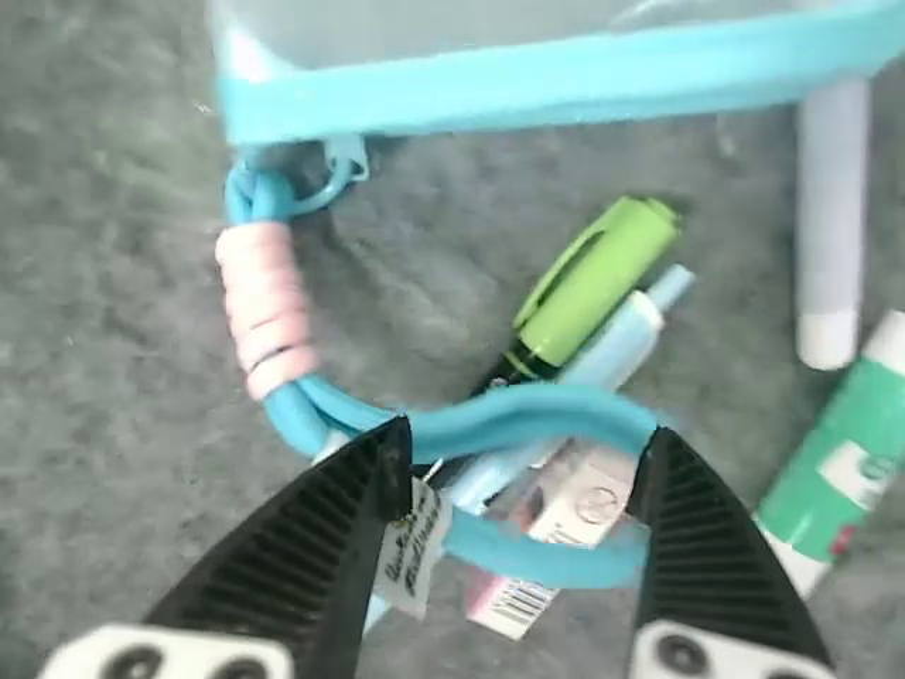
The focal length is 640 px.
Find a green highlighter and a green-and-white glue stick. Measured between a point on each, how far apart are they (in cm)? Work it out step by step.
Green highlighter: at (617, 248), depth ≈ 13.5 cm
Green-and-white glue stick: at (837, 477), depth ≈ 14.7 cm
Offset in the image plane ≈ 7.4 cm
Depth offset = 14.7 − 13.5 = 1.2 cm
Straight-line distance = √(offset in the image plane² + depth offset²) = √(7.4² + 1.2²) = 7.5 cm
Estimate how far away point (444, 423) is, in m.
0.136
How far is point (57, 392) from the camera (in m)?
0.151
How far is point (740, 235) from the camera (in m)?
0.144
